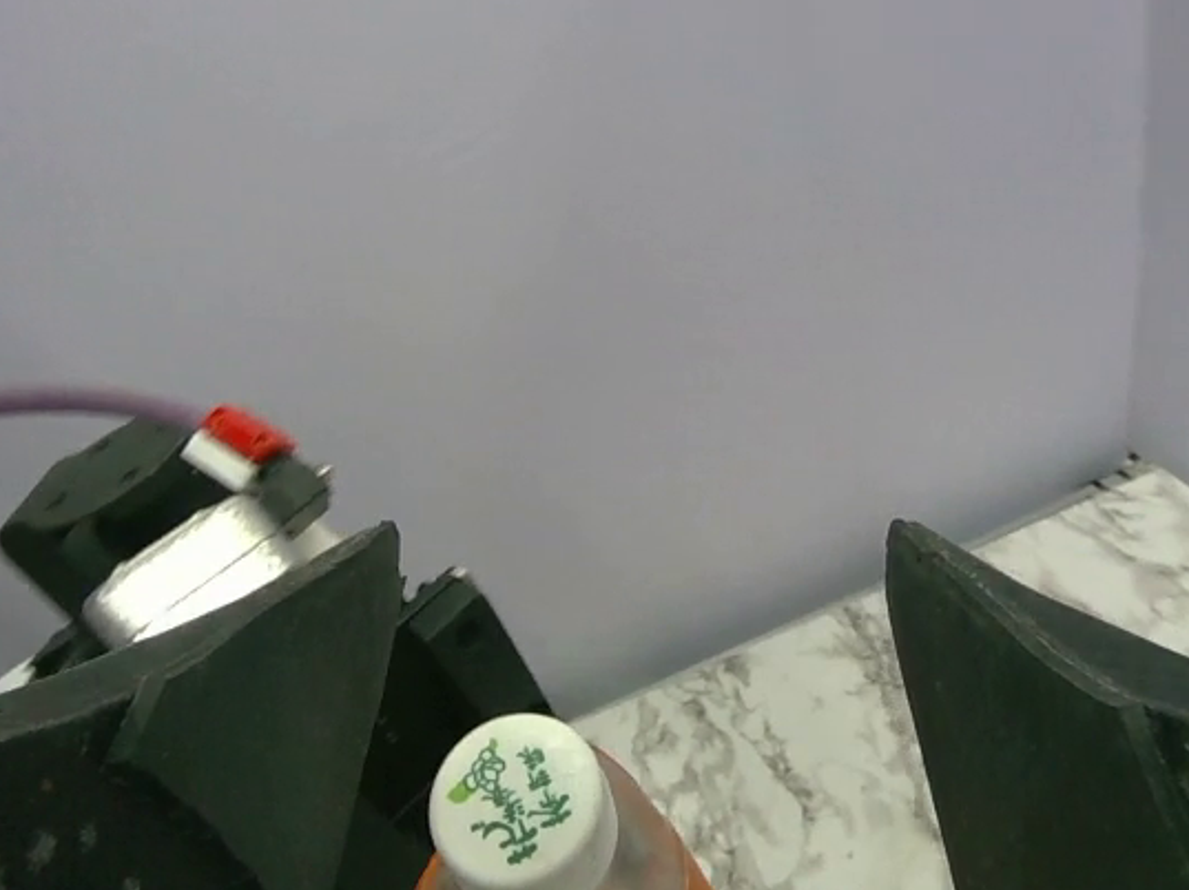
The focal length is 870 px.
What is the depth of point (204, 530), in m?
0.198
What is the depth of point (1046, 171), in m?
0.720
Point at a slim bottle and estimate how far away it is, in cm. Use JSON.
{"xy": [556, 862], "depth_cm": 13.7}
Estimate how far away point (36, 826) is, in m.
0.065
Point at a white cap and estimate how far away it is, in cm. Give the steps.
Position in the image: (521, 800)
Endpoints: (436, 849), (611, 791)
Size in pixels = √((611 − 436)² + (849 − 791)²) = 184 px
Actual size ≈ 2.9 cm
Distance = focal length × actual size ÷ size in pixels = 870 × 2.9 ÷ 184 = 13.7 cm
